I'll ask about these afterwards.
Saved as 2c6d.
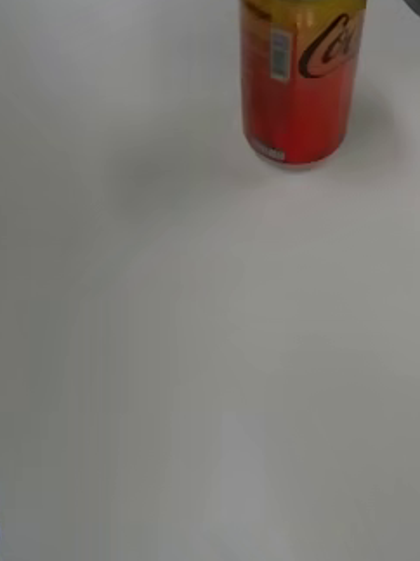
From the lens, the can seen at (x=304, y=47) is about 34.2 cm away.
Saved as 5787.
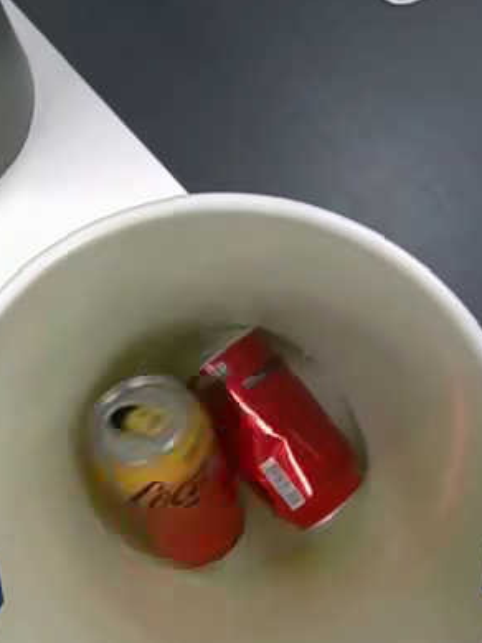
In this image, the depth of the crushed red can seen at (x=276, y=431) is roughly 37.6 cm.
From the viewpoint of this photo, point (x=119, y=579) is 33.0 cm away.
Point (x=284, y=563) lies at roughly 39.5 cm from the camera.
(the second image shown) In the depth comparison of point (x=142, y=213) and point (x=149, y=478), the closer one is point (x=142, y=213).
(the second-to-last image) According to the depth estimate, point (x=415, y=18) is 49.8 cm from the camera.
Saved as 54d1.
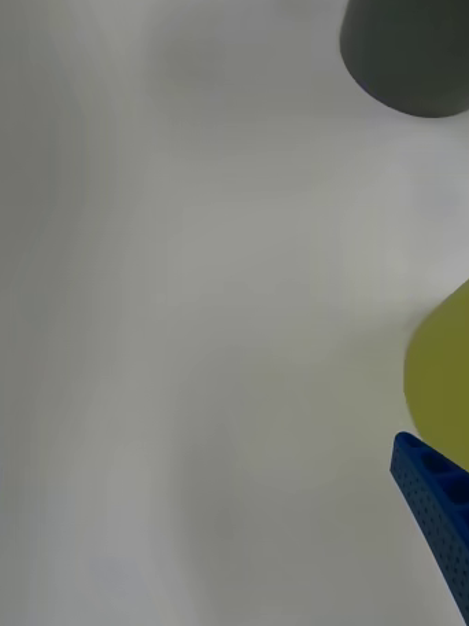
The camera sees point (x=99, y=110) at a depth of 46.0 cm.
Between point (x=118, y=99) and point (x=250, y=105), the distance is 11.9 cm.
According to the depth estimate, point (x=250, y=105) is 49.1 cm from the camera.
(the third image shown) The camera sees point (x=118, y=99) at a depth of 46.8 cm.
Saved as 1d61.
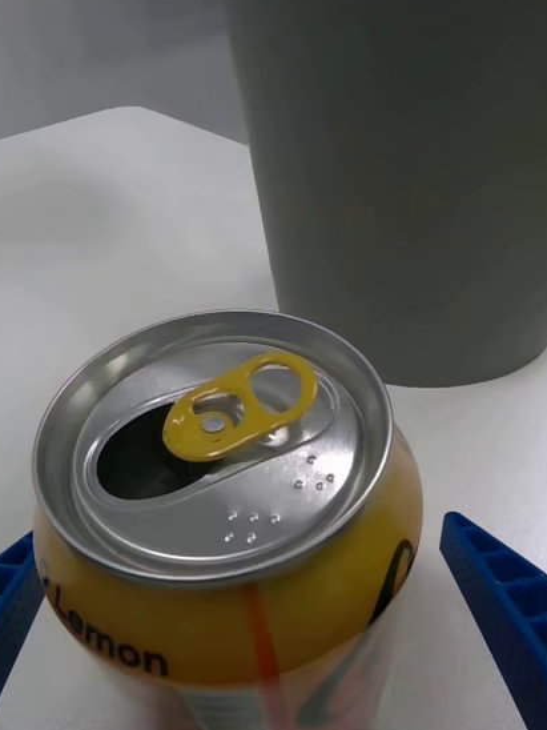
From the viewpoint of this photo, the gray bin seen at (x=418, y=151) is 18.2 cm away.
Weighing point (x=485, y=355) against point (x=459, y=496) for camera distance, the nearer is point (x=459, y=496).
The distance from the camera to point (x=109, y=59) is 112.4 cm.
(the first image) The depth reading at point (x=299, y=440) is 33.3 cm.
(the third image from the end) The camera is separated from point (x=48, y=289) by 23.2 cm.
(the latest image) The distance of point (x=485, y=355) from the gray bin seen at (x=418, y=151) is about 10.9 cm.
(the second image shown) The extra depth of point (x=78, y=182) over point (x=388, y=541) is 14.6 cm.
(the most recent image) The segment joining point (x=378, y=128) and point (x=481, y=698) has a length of 18.6 cm.
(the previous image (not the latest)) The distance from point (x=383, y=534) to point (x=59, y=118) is 41.5 cm.
